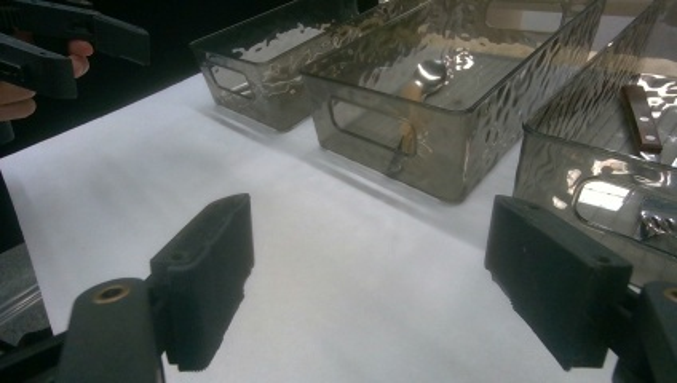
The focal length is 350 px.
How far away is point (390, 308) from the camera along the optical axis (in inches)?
7.86

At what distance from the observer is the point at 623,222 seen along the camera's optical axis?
0.555 feet

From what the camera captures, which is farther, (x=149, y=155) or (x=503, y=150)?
(x=149, y=155)

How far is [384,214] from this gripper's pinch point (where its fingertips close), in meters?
0.15

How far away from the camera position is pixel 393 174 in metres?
0.28

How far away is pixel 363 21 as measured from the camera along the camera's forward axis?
1.271 feet

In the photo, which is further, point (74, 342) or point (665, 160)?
point (665, 160)

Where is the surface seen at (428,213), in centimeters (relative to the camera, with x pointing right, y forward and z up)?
(6.5, 25.0, -1.5)

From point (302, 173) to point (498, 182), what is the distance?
6.34 inches

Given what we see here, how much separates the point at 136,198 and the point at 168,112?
0.18 meters

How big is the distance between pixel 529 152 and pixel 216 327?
17.7 cm

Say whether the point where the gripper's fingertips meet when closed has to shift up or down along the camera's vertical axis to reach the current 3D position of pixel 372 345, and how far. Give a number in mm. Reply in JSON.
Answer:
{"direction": "down", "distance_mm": 76}

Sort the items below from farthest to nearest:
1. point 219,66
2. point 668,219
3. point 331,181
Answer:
point 219,66 > point 331,181 > point 668,219

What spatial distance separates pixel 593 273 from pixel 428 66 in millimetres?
345

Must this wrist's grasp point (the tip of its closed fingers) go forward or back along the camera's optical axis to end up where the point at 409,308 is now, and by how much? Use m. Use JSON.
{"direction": "forward", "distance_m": 0.086}

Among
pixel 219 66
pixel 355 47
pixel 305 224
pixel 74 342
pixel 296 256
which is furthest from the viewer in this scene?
pixel 219 66

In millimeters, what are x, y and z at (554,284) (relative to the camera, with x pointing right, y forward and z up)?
(45, 72, -19)

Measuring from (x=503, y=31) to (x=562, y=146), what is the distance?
299 millimetres

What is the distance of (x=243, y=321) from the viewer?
209 millimetres

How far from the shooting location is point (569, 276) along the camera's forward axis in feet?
0.22

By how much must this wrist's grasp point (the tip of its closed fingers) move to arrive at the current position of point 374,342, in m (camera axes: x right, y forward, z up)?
(0.011, 0.074, -0.075)

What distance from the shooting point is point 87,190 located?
34.5 centimetres

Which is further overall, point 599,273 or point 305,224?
point 305,224

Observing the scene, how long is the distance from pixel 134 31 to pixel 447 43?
0.35 metres

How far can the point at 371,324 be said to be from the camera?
0.20m

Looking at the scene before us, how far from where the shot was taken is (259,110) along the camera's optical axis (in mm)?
373

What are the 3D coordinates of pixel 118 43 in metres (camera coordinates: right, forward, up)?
(-0.162, 0.254, 0.109)
